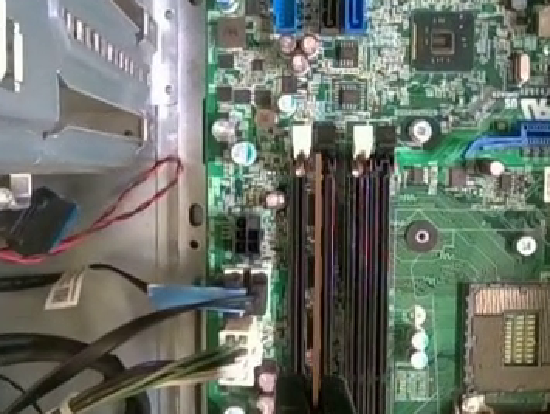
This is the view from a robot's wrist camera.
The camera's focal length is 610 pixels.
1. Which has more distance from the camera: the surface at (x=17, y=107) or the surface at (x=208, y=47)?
The surface at (x=208, y=47)
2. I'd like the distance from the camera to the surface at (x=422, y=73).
0.224 meters
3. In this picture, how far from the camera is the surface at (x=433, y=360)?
0.232 meters
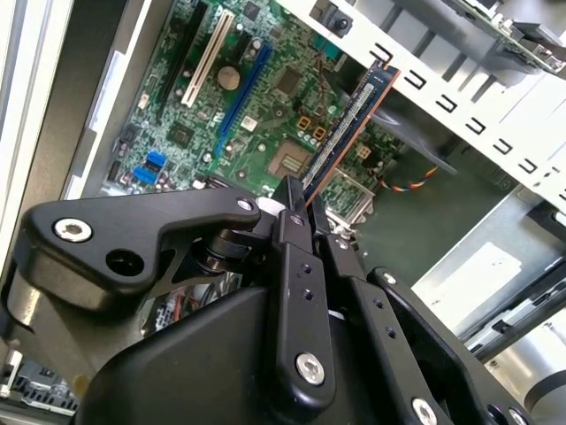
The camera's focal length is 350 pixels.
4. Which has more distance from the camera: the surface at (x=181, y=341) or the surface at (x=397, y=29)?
The surface at (x=397, y=29)
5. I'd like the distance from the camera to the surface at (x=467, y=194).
0.257 meters
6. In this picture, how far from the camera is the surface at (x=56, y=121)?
0.183 meters
